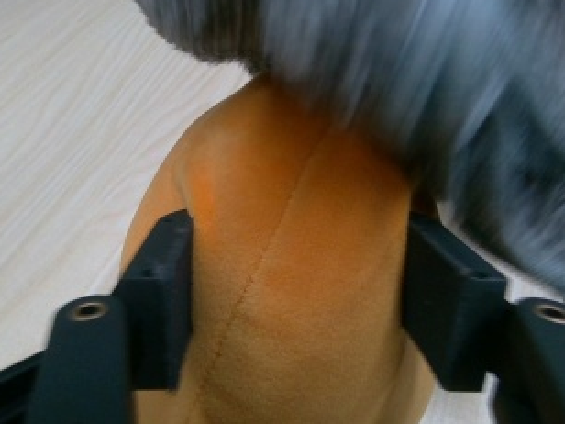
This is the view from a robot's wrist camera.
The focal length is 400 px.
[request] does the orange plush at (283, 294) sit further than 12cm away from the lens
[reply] No
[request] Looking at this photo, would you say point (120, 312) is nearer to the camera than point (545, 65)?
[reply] Yes
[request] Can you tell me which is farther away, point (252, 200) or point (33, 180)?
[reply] Point (33, 180)
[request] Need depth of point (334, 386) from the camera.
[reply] ~8.2cm
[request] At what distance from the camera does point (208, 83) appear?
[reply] ~31.6cm
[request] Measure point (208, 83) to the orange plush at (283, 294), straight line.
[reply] ~27.0cm
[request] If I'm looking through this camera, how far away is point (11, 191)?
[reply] ~25.5cm
